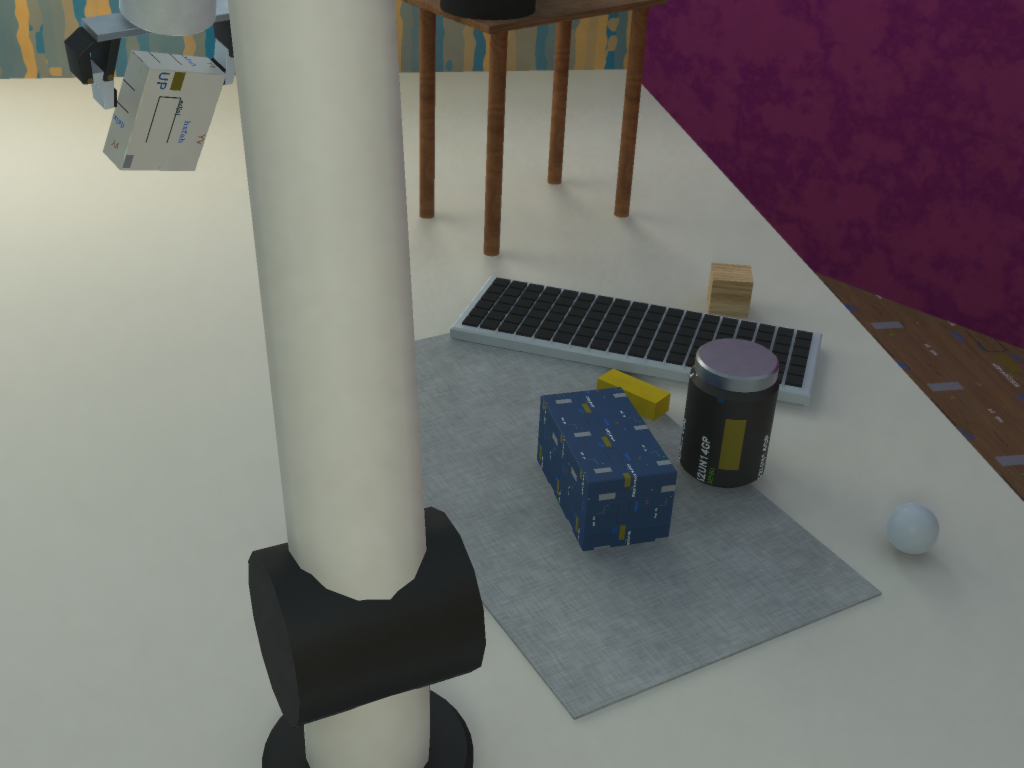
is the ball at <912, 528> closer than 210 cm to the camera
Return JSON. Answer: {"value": true}
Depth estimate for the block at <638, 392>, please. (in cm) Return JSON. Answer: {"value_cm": 110.1}
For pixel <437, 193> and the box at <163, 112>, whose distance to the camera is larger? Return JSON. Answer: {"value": "pixel <437, 193>"}
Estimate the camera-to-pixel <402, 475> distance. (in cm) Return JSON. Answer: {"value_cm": 59.7}
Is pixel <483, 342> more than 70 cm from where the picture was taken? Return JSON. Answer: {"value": true}
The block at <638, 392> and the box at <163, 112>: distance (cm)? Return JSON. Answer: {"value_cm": 47.7}
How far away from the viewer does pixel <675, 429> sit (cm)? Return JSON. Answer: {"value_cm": 108.4}
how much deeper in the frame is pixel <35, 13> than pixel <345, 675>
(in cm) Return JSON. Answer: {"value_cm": 123.6}
